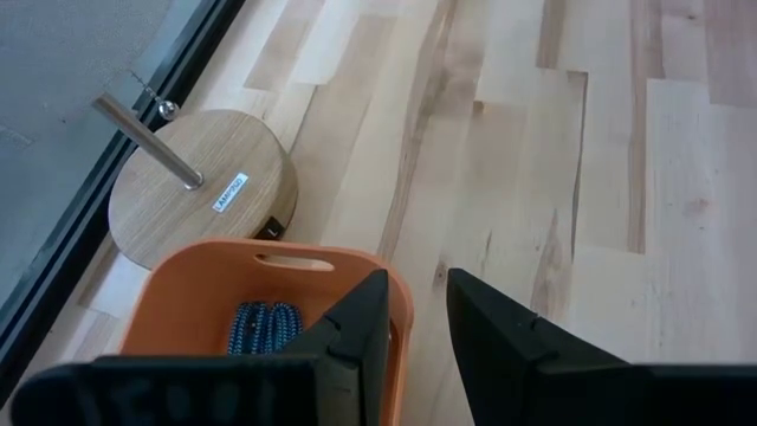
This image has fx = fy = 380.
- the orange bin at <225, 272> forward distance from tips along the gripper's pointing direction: 11.3 cm.
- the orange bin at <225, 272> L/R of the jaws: Left.
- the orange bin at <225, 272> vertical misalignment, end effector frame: 5.8 cm down.
